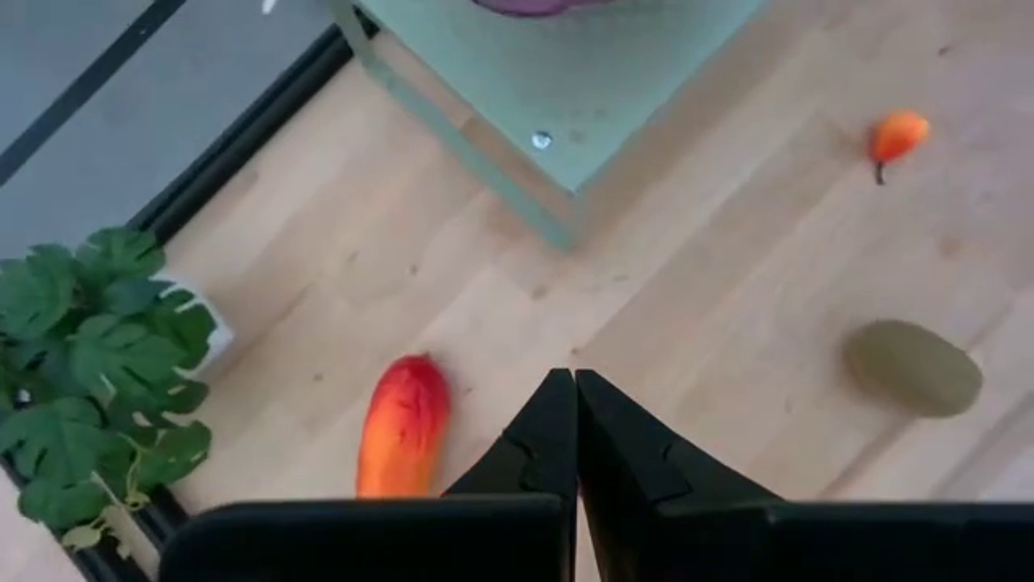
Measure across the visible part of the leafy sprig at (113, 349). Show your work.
Actual span ≈ 18.0 cm
Edges: (113, 228), (113, 505)
Apparent span = 505 - 228 = 277 px
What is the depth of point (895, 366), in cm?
33.6
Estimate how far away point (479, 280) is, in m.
0.403
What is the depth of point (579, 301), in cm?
39.5
